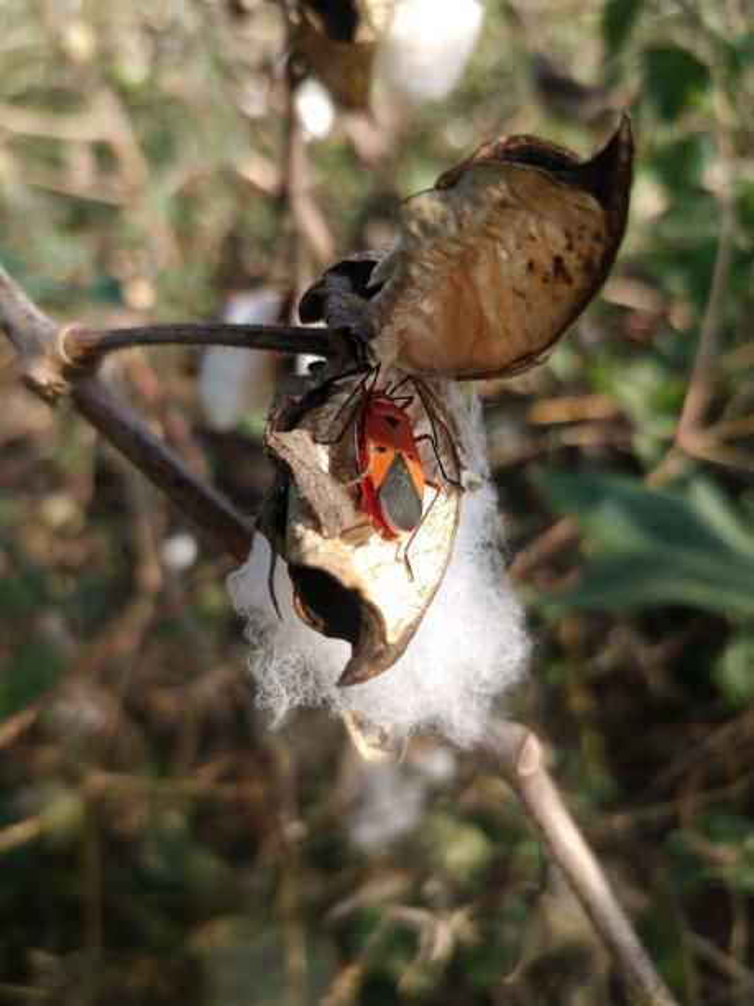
- Can you measure the cotton boll located at (437, 650) to the curled husk segment located at (488, 260)?
- Around 4.6cm.
- For a two-finger grasp, how wide is the curled husk segment located at (488, 260)?
- 2.0cm, roughly.
- Can I get the width of the cotton boll located at (437, 650)?
- I'd say 3.0cm.
